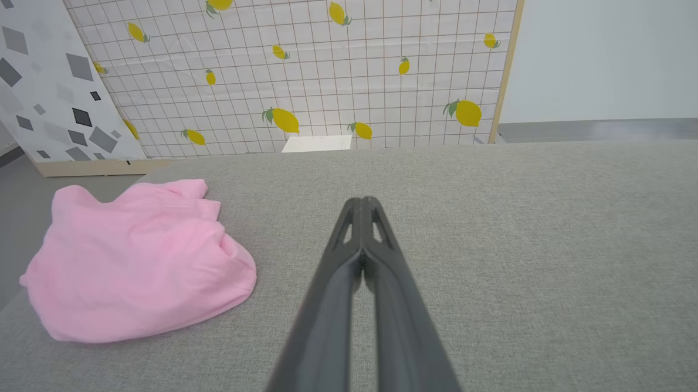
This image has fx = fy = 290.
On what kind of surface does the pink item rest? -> It rests on a flat, grey surface with a finely textured appearance.
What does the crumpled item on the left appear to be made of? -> It appears to be made of soft fabric.
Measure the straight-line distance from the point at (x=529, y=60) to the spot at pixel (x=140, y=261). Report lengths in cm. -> Close to 111.0 cm.
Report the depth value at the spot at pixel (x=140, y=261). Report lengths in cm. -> 22.4 cm from the camera.
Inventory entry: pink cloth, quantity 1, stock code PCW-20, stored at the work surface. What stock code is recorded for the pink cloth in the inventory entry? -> PCW-20
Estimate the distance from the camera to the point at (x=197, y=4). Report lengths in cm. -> It's 73.0 cm away.
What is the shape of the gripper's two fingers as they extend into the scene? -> The fingers are long and slender, tapering towards their tips.
